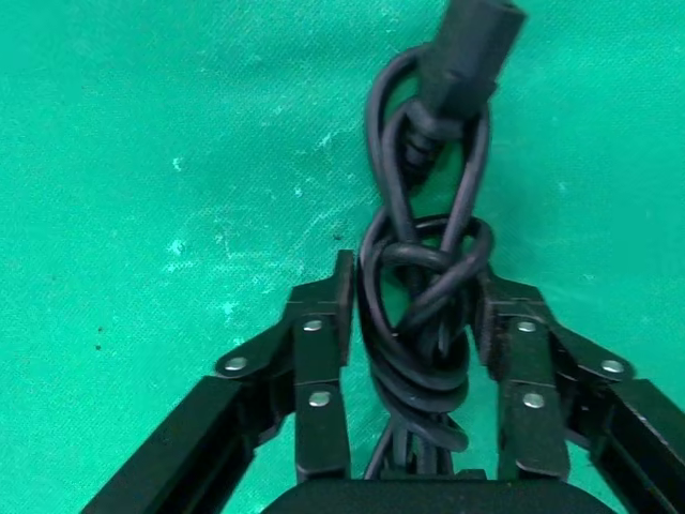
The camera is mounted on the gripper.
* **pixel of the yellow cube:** yellow cube not visible
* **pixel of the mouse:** no mouse visible
* **the point at (85, 460) farther than the point at (630, 154) by:** 5.6cm
